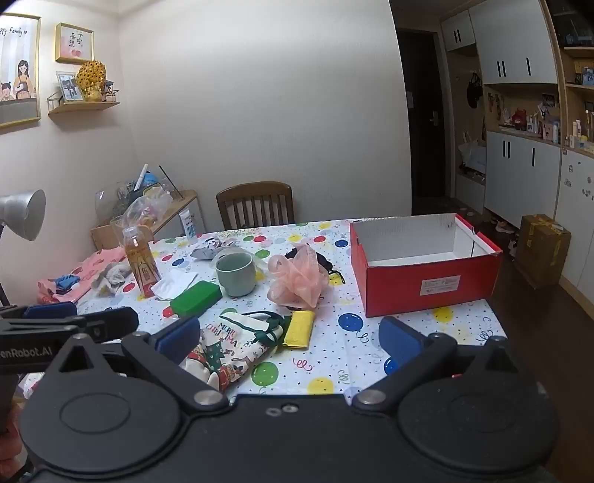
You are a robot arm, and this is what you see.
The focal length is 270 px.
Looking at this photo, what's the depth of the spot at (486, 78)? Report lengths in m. ~1.69 m
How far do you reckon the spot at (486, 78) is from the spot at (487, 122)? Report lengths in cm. ~44 cm
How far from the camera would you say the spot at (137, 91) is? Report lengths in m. ~1.27 m
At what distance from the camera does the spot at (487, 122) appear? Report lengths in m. ~1.95 m
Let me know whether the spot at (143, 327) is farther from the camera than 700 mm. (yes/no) no
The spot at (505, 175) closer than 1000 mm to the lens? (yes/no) no
